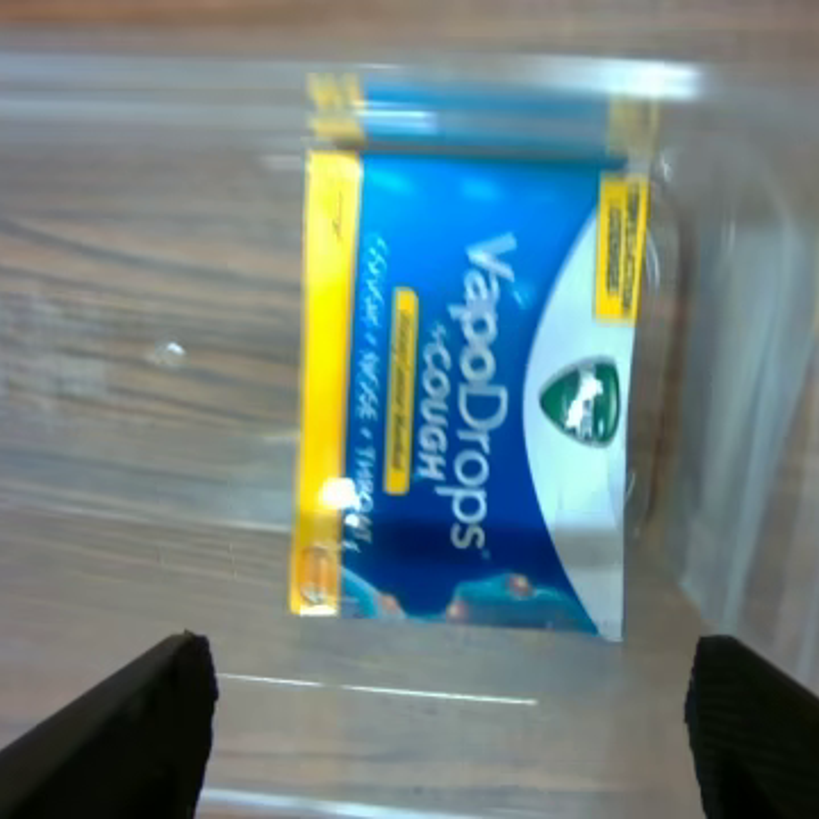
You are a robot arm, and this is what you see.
In the camera on the hand, the container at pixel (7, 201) is how much up or down from the gripper center line? No need to be exact. Write numbers in words. Up four centimetres
If I'm looking through this camera, how far away is the container? No need to be exact. Write numbers in words. Twenty-two centimetres
sideways offset the container vs gripper
No need to be exact. Write numbers in words. Left thirteen centimetres
